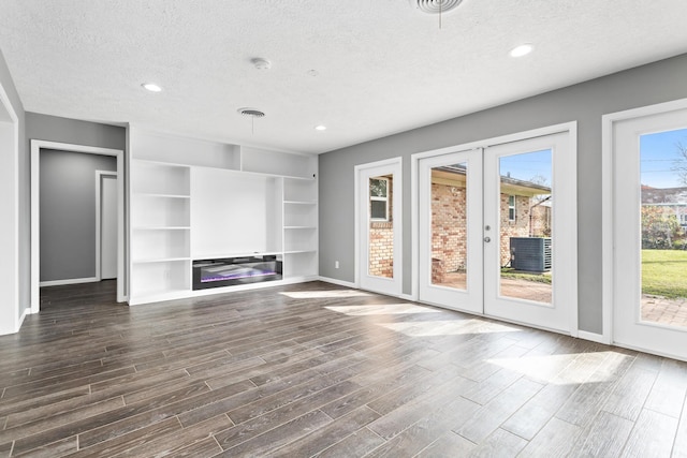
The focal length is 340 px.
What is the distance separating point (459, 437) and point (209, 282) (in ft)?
15.0

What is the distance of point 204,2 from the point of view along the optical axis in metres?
2.11

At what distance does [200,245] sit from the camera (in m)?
5.51

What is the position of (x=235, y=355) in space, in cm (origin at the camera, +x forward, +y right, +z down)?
(293, -93, 109)

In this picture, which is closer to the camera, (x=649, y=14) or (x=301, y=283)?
(x=649, y=14)

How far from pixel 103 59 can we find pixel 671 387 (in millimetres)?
4888

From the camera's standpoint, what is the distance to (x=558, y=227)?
3477 mm

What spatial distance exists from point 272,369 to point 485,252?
9.23 feet

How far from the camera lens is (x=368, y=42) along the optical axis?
8.41 ft

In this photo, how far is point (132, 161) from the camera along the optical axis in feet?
15.6

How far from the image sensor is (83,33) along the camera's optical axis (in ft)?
7.97

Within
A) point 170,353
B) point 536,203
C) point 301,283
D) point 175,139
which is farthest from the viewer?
point 301,283

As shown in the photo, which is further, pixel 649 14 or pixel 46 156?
pixel 46 156

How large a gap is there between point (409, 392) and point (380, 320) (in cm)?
168

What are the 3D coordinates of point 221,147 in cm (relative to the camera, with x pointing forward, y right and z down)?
(578, -206, -138)

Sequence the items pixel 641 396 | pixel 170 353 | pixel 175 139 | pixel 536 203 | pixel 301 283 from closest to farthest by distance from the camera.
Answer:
pixel 641 396 < pixel 170 353 < pixel 536 203 < pixel 175 139 < pixel 301 283

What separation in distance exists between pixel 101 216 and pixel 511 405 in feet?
24.7

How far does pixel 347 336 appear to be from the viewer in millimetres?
3414

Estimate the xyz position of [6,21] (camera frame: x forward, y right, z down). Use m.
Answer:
(2.27, -2.24, -1.38)

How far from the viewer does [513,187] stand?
3.88m

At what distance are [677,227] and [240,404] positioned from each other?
144 inches

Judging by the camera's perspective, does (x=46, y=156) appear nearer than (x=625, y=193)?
No

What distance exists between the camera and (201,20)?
7.50ft
